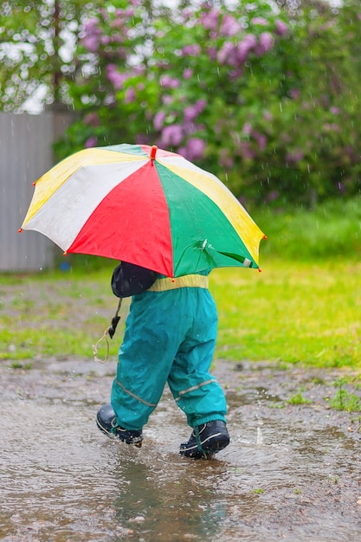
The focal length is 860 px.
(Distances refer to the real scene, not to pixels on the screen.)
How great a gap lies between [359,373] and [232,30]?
23.6ft

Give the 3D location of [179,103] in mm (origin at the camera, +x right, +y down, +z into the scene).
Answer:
(-11, -2148, 11000)

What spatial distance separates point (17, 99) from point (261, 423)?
10.3 metres

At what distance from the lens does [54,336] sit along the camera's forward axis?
682 cm

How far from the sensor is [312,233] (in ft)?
35.3

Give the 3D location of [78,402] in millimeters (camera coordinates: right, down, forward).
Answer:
(-595, 765, 5000)

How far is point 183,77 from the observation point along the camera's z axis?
1141 centimetres

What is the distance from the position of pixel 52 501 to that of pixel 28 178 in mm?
8294

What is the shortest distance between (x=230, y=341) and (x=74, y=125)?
19.2 feet

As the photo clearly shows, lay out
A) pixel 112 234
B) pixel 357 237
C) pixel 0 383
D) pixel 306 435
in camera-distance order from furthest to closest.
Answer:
pixel 357 237
pixel 0 383
pixel 306 435
pixel 112 234

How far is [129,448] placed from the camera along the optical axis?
411cm

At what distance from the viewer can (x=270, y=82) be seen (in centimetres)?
1137

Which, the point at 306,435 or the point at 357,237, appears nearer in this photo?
the point at 306,435

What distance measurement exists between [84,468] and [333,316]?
3673 mm

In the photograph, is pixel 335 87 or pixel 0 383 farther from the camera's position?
pixel 335 87

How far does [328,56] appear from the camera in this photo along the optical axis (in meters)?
12.0

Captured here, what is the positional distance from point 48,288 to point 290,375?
4.66m

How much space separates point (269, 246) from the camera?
36.5ft

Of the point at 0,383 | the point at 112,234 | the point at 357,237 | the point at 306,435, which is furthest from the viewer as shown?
the point at 357,237

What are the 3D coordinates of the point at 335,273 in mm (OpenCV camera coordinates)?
(1704, 24, 9430)

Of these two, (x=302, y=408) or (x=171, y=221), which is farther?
(x=302, y=408)

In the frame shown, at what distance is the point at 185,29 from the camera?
37.8ft

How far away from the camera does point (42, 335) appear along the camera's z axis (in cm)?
685
